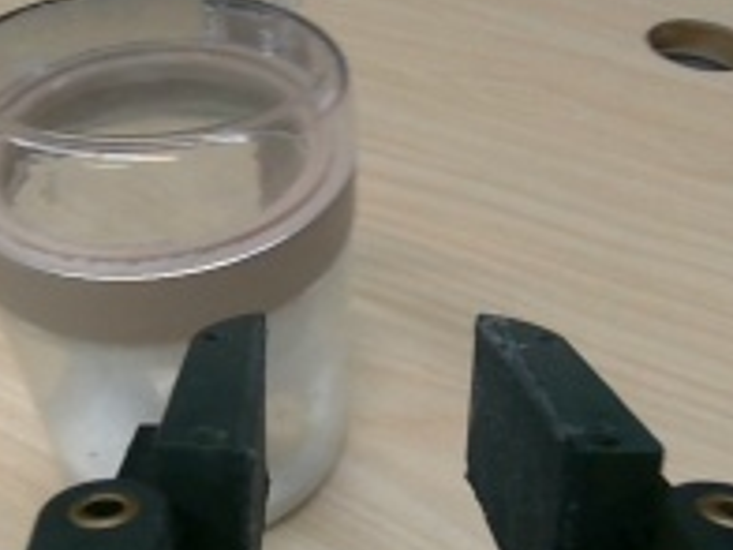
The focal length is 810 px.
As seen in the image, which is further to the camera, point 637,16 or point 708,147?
point 637,16

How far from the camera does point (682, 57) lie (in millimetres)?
401

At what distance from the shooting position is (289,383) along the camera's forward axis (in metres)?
0.174

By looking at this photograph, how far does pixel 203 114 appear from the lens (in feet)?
0.536

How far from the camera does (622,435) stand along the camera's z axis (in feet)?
0.253

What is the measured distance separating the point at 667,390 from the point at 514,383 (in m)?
0.166

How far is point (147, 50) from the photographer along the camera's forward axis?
6.57 inches

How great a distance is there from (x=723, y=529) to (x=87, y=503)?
0.054m

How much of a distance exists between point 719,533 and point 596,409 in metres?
0.017

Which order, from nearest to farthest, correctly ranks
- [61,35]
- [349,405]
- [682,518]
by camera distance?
[682,518], [61,35], [349,405]

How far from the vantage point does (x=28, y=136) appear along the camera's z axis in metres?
0.133

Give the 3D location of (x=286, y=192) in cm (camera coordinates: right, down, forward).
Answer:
(-1.5, -1.5, 14.8)

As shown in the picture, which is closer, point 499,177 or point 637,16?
point 499,177

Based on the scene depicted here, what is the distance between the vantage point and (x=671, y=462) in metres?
0.219

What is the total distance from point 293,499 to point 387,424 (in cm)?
3.8

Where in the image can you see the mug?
(151, 185)

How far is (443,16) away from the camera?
0.402 m

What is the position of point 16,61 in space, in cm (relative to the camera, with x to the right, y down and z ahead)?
(-6.8, -4.2, 15.6)
